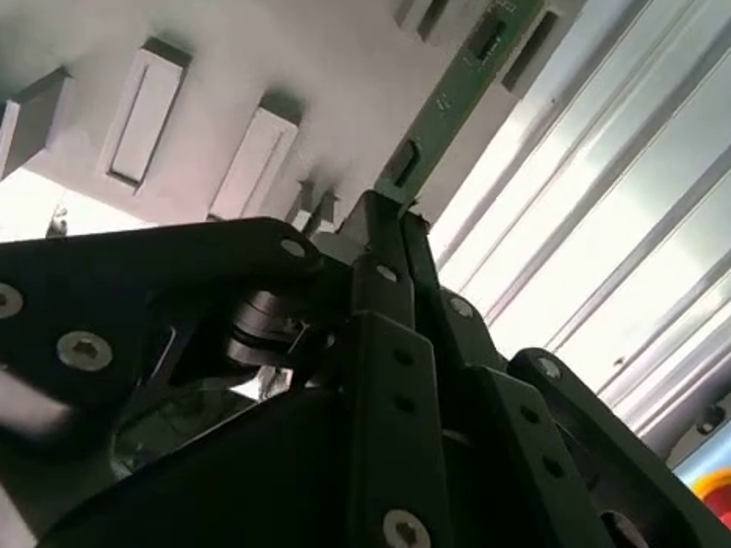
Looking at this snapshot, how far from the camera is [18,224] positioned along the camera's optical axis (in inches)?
10.85

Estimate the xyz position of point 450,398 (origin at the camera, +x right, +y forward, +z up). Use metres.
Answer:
(0.014, 0.106, -0.021)

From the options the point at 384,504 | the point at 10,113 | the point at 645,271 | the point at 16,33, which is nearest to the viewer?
the point at 384,504

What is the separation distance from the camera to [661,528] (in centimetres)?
9.6

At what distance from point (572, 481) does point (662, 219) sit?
0.787 feet

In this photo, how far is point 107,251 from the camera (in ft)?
0.287

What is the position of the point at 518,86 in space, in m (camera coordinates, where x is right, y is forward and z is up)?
(0.055, 0.223, 0.067)

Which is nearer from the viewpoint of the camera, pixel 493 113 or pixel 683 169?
pixel 493 113

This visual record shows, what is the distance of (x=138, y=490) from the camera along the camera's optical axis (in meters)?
0.062

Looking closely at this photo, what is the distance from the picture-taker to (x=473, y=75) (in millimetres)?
158

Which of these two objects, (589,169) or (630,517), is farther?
(589,169)

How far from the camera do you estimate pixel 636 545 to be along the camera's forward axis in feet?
0.318

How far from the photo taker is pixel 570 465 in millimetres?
87

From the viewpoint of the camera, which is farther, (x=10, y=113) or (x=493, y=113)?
(x=493, y=113)

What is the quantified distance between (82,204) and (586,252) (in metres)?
0.234

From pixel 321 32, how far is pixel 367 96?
30 mm

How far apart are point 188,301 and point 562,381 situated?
7.1 centimetres

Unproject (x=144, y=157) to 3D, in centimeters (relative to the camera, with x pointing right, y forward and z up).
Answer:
(-8.9, 24.5, 4.7)

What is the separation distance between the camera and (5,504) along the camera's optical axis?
63 mm

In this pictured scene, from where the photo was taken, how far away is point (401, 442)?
76 mm

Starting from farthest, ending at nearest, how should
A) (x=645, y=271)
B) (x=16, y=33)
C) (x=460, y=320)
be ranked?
1. (x=645, y=271)
2. (x=16, y=33)
3. (x=460, y=320)

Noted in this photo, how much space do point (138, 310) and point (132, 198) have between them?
0.649 feet

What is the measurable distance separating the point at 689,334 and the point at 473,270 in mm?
124
